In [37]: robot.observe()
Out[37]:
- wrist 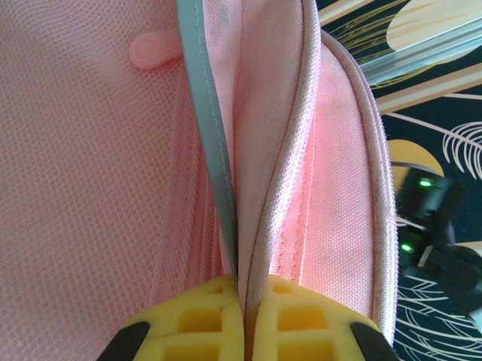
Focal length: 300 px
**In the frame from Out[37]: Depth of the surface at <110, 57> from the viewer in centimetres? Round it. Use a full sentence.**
The camera is separated from the surface at <110, 57> by 16 cm.

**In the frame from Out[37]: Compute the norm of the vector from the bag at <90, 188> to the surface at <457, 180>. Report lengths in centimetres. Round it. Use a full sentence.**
Measured point to point, the bag at <90, 188> and the surface at <457, 180> are 71 cm apart.

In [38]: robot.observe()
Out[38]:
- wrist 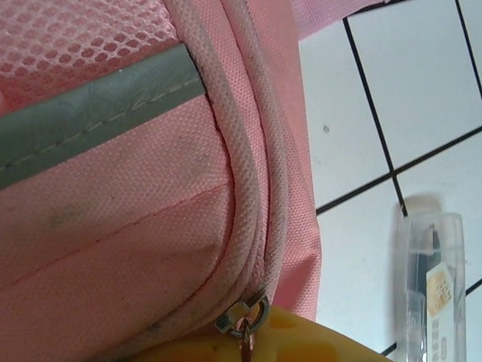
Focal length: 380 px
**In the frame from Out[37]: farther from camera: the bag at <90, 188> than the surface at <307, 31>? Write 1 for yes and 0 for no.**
1

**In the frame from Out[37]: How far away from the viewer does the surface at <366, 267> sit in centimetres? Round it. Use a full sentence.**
The z-distance from the camera to the surface at <366, 267> is 10 cm.

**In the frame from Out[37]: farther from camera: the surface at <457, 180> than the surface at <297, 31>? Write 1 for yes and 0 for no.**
1

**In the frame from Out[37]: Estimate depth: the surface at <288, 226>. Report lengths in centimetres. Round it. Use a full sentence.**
The photo places the surface at <288, 226> at a depth of 10 cm.

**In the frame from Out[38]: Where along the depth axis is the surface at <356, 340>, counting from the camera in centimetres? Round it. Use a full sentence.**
Measured from the camera, the surface at <356, 340> is 22 cm away.

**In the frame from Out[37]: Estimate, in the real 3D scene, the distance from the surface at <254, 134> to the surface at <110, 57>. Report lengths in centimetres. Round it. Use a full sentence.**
Taking depth into account, the surface at <254, 134> and the surface at <110, 57> are 11 cm apart.

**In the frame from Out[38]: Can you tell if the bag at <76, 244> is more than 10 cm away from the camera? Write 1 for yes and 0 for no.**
0

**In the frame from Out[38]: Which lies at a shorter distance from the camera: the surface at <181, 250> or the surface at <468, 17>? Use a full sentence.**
Looking at the surface at <181, 250> and the surface at <468, 17>, what sits nearer the lens is the surface at <181, 250>.

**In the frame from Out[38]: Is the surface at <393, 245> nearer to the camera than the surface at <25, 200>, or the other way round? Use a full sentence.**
Between the surface at <25, 200> and the surface at <393, 245>, the one that comes first in depth is the surface at <25, 200>.

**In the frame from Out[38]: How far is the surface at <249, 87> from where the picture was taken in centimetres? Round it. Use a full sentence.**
The camera's distance to the surface at <249, 87> comes out to 9 cm.

